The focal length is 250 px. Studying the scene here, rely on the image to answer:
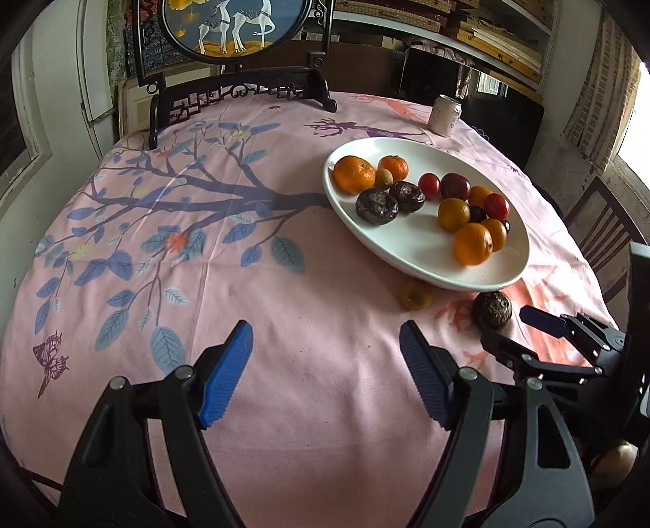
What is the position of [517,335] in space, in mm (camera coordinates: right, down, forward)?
(188, 75, 181)

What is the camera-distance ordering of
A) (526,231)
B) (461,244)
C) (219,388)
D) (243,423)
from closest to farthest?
(219,388), (243,423), (461,244), (526,231)

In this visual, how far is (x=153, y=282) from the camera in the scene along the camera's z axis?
0.594 ft

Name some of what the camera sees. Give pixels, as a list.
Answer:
- wooden chair (601,227)

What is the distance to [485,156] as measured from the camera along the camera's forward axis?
422 millimetres

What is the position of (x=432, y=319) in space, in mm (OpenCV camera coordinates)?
(89, 51, 188)

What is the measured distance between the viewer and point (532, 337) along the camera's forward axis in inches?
7.05

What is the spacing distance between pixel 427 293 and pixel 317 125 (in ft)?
1.158

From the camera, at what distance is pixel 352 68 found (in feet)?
3.012

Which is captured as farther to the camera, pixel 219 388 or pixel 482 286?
pixel 482 286

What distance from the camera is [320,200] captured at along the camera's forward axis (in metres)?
0.261

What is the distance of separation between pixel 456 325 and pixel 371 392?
0.096 metres

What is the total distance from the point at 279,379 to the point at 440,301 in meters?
0.146

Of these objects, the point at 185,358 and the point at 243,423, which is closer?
the point at 243,423

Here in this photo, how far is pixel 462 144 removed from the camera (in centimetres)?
44.9

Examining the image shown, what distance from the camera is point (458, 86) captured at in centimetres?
185.5

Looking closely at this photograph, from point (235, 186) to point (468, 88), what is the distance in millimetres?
2845

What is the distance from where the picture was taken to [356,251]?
0.225 meters
